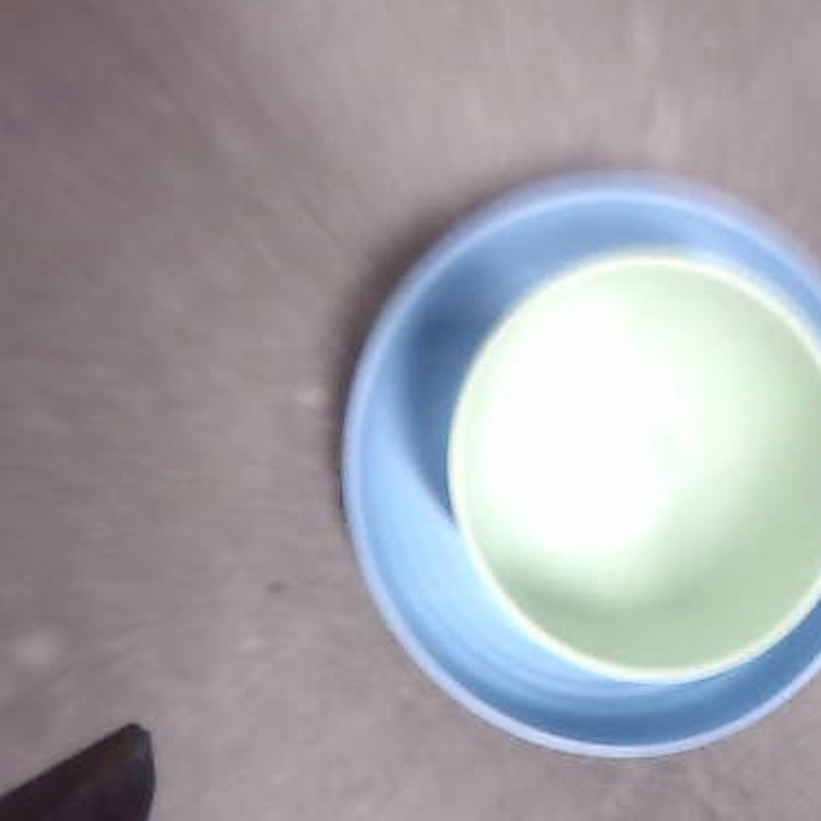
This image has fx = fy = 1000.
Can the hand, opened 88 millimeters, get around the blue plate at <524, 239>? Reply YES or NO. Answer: NO
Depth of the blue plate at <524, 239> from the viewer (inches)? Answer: 14.2 inches.
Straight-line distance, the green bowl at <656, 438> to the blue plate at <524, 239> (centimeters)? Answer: Roughly 8.7 centimeters.
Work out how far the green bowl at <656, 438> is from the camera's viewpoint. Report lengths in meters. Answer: Approximately 0.374 meters.
